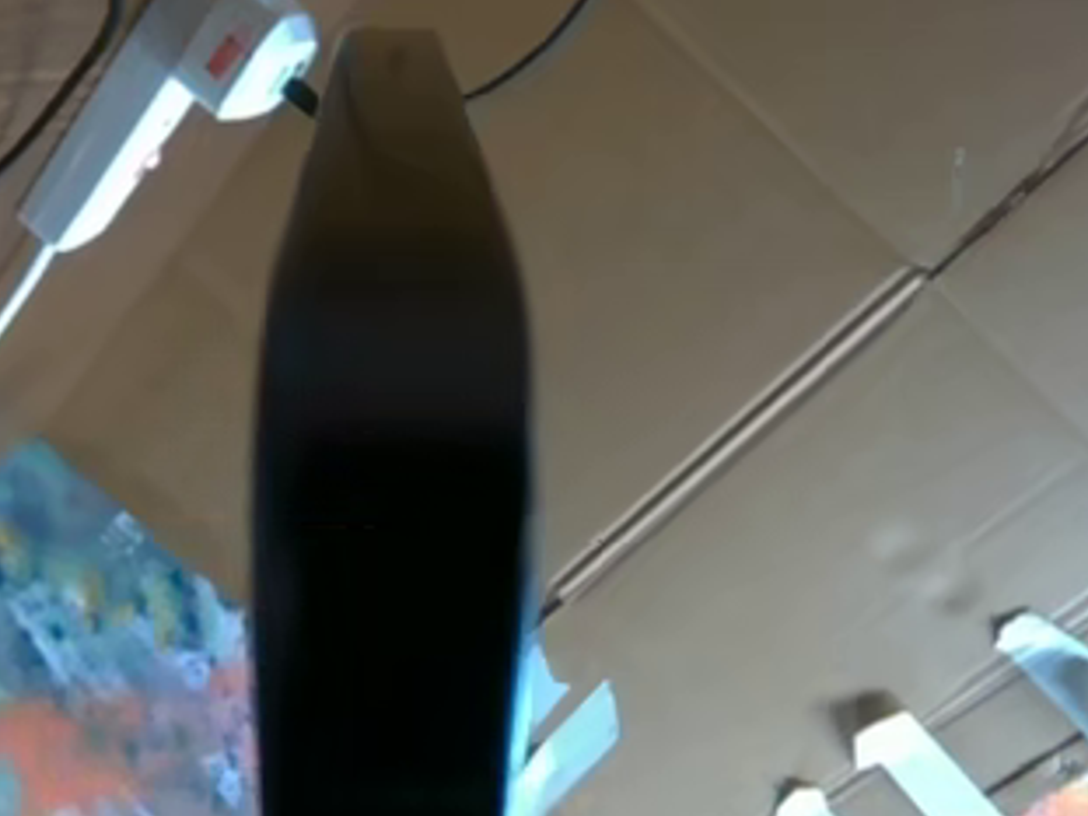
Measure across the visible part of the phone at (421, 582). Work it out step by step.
Real size ~ 1.2 cm
Endpoints: (254, 579), (530, 585)
Size in the image = sqrt((530 - 254)**2 + (585 - 579)**2) = 276 px
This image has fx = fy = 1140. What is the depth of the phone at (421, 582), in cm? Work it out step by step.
Depth = focal length * real size / size in the image = 1140 * 1.2 / 276 = 5.0 cm
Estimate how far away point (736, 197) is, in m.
0.83
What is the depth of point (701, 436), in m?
0.91
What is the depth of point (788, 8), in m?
0.77
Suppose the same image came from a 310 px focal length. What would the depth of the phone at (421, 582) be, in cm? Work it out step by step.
Depth = focal length * real size / size in the image = 310 * 1.2 / 276 = 1.3 cm
